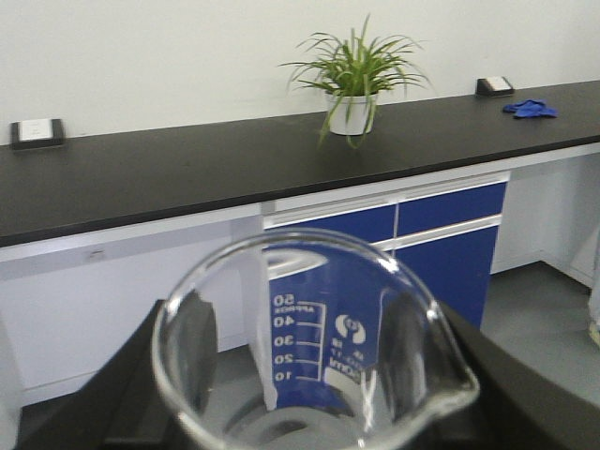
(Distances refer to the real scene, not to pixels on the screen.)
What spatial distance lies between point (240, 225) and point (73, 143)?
2.054 feet

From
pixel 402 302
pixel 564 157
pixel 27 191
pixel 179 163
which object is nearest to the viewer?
pixel 402 302

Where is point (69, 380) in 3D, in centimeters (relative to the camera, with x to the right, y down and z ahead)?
(-70.4, 52.1, 142.5)

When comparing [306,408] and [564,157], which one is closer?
[306,408]

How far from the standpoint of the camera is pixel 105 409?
0.250 ft

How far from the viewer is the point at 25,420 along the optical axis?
1388mm

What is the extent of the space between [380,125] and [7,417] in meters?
1.390

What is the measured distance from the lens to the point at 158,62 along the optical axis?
1.484 metres

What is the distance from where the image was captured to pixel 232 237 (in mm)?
1401

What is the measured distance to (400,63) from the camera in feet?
4.824

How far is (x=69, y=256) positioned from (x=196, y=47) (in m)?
0.756

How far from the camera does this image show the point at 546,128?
59.86 inches

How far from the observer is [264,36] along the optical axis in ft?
5.202

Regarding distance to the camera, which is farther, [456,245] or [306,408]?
[456,245]

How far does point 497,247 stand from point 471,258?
25.95 inches

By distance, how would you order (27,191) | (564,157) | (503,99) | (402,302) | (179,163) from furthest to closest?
(503,99)
(564,157)
(179,163)
(27,191)
(402,302)

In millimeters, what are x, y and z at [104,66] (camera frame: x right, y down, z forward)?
(-599, -440, 1426)

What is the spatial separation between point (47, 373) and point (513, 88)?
2.076 metres

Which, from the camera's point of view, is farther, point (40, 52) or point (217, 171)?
point (40, 52)

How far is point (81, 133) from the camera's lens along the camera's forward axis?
1479 millimetres

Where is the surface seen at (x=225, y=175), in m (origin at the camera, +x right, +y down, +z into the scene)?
(-0.191, -0.086, 1.178)

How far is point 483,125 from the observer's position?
5.221ft

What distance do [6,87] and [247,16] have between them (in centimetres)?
75.9
